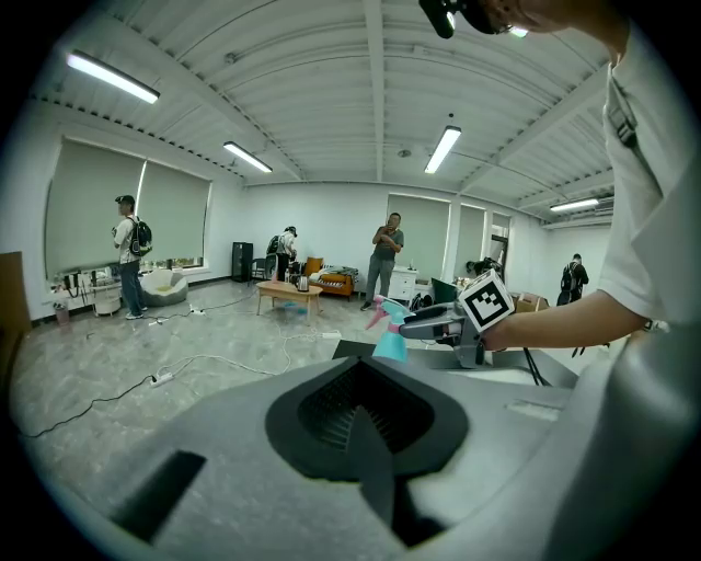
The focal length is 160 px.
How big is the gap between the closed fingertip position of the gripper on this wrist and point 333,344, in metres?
1.873

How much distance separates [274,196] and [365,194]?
8.192ft

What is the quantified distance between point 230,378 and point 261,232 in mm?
4134

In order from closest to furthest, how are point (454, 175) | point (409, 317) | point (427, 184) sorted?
point (409, 317)
point (454, 175)
point (427, 184)

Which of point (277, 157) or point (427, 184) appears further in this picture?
point (427, 184)

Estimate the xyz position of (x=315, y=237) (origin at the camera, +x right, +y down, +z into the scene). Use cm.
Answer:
(-100.4, -106.6, 407.8)

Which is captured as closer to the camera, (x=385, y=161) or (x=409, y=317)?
(x=409, y=317)

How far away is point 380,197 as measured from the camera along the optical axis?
378.8cm

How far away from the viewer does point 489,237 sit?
11.823 ft

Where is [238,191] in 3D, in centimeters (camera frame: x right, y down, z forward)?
(-335.3, -251.6, 382.4)

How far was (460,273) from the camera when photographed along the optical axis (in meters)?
3.874

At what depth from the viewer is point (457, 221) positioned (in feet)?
12.028

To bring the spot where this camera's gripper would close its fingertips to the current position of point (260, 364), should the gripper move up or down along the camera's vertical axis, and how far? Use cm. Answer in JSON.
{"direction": "down", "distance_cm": 73.0}

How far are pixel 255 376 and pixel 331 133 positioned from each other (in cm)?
336.1

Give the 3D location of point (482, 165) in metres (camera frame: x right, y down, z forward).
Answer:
(2.385, -2.126, 2.283)

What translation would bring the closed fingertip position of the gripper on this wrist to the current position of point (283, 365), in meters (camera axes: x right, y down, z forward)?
(-0.675, 0.747, 1.245)

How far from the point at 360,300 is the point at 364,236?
157.6 centimetres

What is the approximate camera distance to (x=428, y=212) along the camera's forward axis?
376.4cm

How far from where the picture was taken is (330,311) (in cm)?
279.5

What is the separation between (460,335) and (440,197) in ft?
14.557

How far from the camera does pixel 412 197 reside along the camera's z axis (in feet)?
12.321

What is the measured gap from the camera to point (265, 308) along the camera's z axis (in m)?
2.541

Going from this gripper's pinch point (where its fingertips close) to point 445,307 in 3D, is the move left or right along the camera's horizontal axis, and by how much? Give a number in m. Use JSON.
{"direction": "right", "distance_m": 0.181}

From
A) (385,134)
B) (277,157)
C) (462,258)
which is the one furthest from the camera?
(462,258)

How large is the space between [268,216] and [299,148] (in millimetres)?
2158

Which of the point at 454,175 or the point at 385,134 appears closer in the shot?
the point at 385,134

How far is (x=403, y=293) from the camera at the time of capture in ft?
11.571
